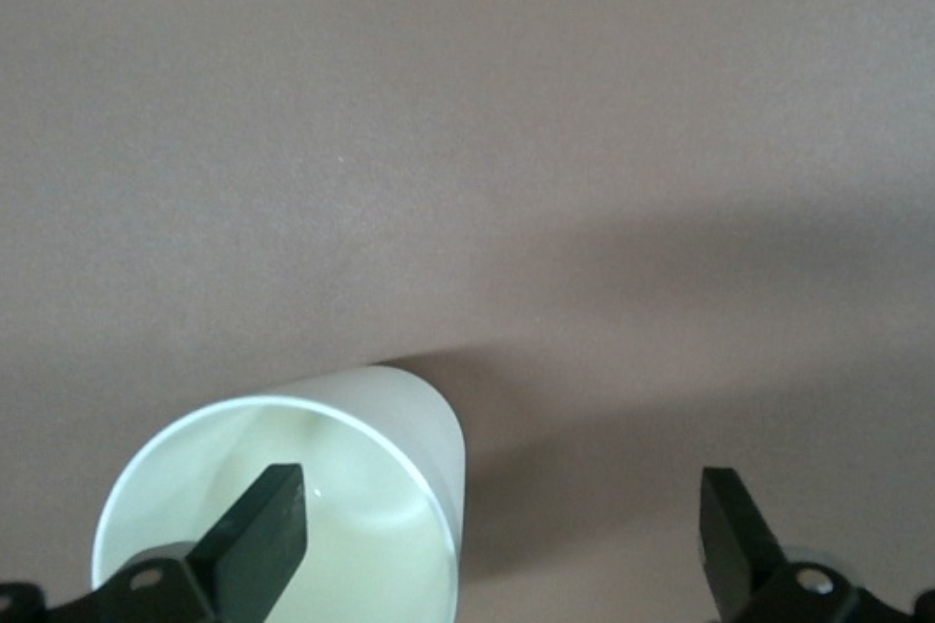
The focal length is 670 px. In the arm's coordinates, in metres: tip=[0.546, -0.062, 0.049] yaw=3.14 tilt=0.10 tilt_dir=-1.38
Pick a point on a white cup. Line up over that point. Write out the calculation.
White cup: pixel (372, 432)
Where the gripper would land: (517, 441)
Error right in the picture ~ -0.025 m
Error up in the picture ~ 0.025 m
Picture right, in the arm's axes = (cos(yaw), sin(yaw)) = (cos(3.14), sin(3.14)) = (-1.000, 0.002)
Picture up, in the arm's axes = (-sin(yaw), cos(yaw)) = (-0.002, -1.000)
Move = error right * picture right + error up * picture up = -0.025 * (-1.000, 0.002) + 0.025 * (-0.002, -1.000) = (0.025, -0.025) m
New position = tip + move = (0.546, -0.062) + (0.025, -0.025) = (0.571, -0.087) m
Distance to move = sqrt(0.025**2 + (-0.025)**2) = 0.035 m
Already lined up (within 0.02 m)? 0.035 >= 0.02, so no
